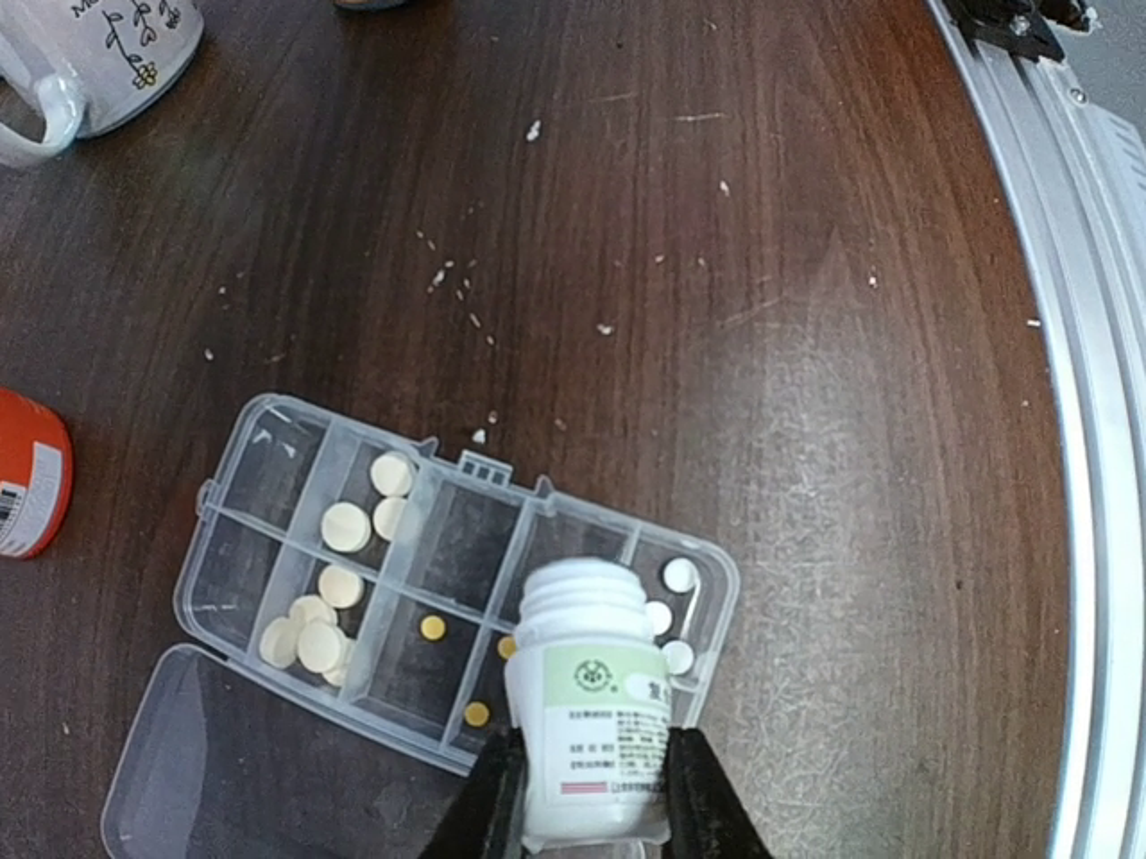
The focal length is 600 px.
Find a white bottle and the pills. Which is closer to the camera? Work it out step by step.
White bottle: pixel (588, 691), depth ≈ 8.4 cm
Pills: pixel (348, 527), depth ≈ 14.0 cm
Comparison: 8.4 < 14.0
Answer: white bottle
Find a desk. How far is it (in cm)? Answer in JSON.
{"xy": [806, 358], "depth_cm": 16.1}
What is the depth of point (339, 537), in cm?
13.9
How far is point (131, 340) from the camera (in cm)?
15.6
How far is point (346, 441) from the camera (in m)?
0.142
